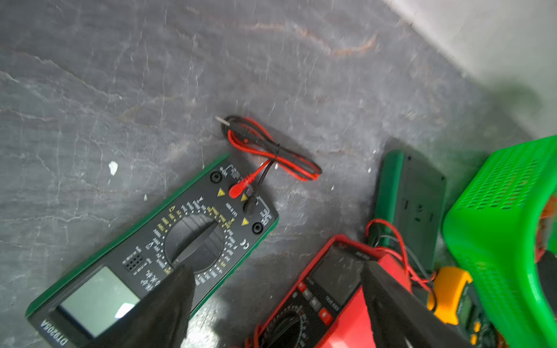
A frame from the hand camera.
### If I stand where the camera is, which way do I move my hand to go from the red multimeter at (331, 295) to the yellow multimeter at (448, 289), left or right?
right

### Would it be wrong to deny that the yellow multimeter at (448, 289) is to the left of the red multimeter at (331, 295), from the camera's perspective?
no

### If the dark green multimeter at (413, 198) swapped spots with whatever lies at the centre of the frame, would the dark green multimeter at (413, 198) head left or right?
left

